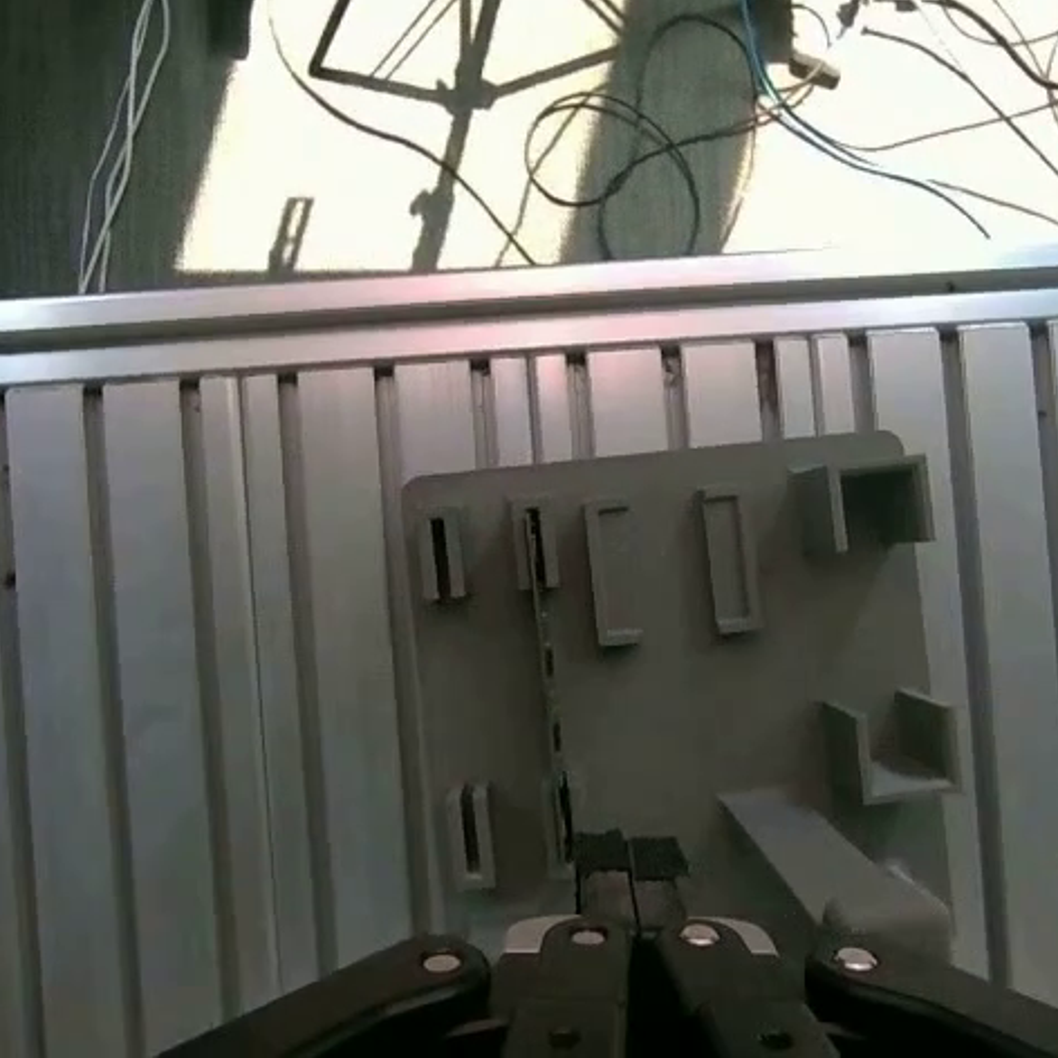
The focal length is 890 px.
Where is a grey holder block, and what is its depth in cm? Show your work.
Pixel: (908, 765)
Edges: (829, 757), (952, 737)
Span in the image = sqrt((952 - 829)**2 + (757 - 737)**2) = 125 px
True span ~ 4.6 cm
Depth = focal length * true span / span in the image = 890 * 4.6 / 125 = 32.8 cm
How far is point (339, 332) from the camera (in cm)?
36.7
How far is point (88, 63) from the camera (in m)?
1.196
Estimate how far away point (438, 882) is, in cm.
36.0
